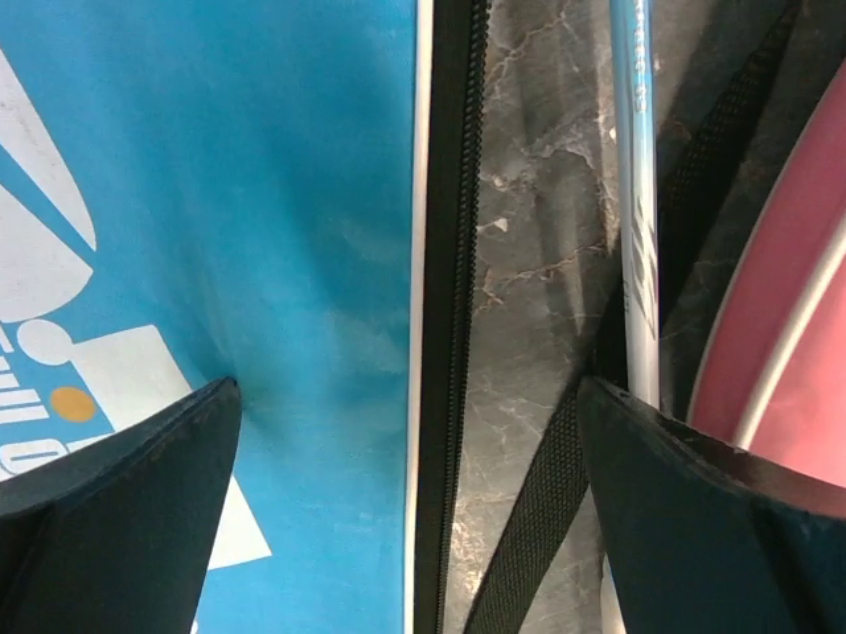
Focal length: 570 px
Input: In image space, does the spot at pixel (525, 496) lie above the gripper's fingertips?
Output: No.
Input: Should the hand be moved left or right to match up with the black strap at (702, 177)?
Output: Right.
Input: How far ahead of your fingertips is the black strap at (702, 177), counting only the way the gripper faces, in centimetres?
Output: Approx. 2.6 centimetres.
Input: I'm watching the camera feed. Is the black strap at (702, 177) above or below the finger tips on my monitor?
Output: Above.
